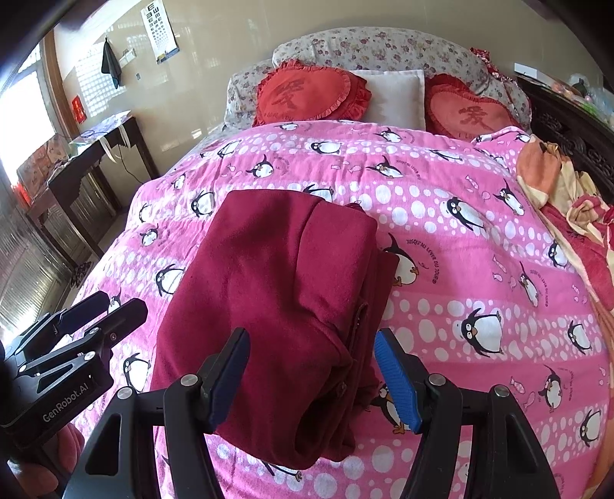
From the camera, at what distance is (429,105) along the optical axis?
598 millimetres

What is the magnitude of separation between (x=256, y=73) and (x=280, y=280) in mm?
981

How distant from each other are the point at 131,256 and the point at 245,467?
13.67 inches

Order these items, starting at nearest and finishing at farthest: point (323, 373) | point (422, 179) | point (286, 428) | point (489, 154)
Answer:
point (286, 428)
point (323, 373)
point (422, 179)
point (489, 154)

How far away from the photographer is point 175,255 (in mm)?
311

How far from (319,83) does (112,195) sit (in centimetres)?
221.3

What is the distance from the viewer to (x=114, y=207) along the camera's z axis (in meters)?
1.702

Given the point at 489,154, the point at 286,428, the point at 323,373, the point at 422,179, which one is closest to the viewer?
the point at 286,428

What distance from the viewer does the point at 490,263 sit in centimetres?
20.3

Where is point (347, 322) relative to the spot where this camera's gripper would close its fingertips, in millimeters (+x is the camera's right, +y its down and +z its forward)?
(24, -4, 24)

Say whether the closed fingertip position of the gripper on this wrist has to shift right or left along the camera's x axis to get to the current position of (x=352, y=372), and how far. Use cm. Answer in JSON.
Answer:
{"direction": "right", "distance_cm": 2.8}

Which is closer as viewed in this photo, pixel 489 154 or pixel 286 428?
pixel 286 428

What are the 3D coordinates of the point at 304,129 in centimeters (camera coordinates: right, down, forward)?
(-0.7, -26.5, 38.3)

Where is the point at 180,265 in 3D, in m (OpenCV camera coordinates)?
(-0.182, -0.010, 0.302)

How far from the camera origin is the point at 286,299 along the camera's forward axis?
0.552 feet

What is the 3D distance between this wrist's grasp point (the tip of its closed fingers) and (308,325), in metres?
0.021

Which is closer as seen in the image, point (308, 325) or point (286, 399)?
point (286, 399)

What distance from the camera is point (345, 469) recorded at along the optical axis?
0.456ft

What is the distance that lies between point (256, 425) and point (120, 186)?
7.827 feet

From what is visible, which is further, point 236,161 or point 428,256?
point 236,161

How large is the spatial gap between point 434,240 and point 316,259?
140 mm

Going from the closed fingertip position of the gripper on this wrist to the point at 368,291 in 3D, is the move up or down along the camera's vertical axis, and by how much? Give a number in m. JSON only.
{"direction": "up", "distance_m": 0.022}

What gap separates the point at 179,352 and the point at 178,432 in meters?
0.135

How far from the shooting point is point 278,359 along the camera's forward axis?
0.441 ft

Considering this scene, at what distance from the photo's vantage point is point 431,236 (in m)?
0.234

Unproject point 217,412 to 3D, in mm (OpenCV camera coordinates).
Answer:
(-29, 44, 62)

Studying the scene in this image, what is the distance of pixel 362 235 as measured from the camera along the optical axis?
0.611ft
